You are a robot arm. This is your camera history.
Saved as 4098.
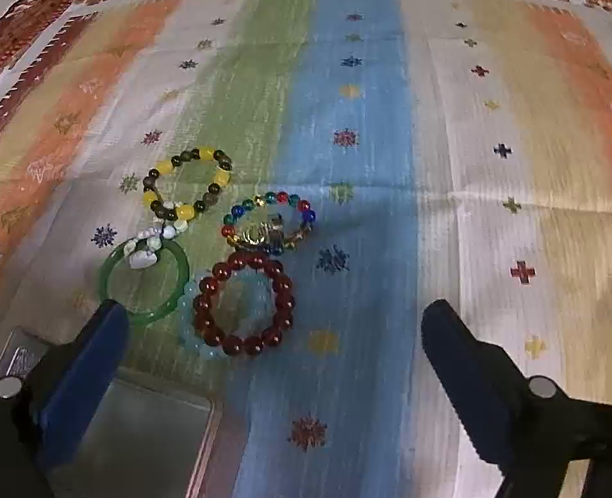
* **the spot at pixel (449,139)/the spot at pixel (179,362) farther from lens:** the spot at pixel (449,139)
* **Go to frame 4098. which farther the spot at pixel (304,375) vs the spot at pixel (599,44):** the spot at pixel (599,44)
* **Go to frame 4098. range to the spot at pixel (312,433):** 8 inches
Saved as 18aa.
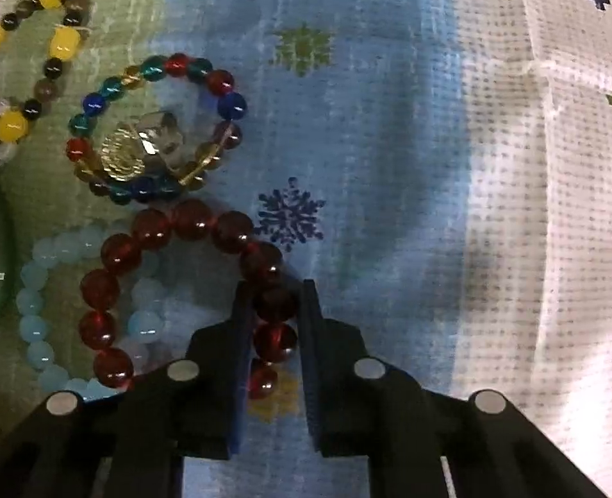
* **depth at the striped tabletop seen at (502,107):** 5 inches
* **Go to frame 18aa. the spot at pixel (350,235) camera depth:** 5 inches
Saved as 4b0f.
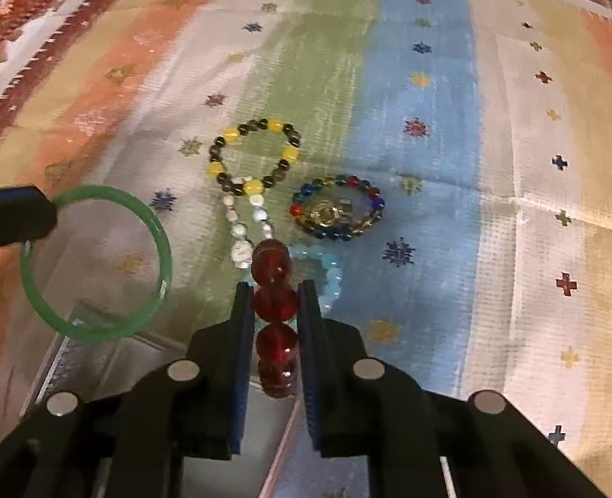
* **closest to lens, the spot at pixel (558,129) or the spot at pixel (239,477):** the spot at pixel (239,477)
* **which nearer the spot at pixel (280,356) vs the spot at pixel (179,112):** the spot at pixel (280,356)
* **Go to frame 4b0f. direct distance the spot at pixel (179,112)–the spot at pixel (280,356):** 12 inches
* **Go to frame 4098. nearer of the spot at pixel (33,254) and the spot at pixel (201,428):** the spot at pixel (201,428)
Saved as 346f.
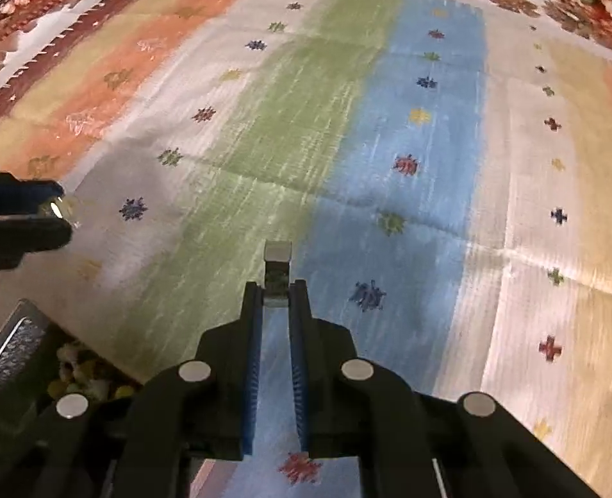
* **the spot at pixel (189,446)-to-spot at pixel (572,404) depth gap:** 6 inches
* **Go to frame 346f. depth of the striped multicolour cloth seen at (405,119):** 13 inches
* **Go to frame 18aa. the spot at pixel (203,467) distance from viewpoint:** 5 inches
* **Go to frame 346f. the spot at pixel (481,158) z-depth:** 12 inches
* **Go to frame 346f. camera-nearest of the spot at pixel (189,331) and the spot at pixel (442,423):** the spot at pixel (442,423)
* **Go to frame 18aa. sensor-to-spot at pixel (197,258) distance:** 5 inches
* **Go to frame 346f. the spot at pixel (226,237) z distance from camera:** 11 inches
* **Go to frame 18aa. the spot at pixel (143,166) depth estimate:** 5 inches
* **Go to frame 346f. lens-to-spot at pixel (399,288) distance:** 10 inches
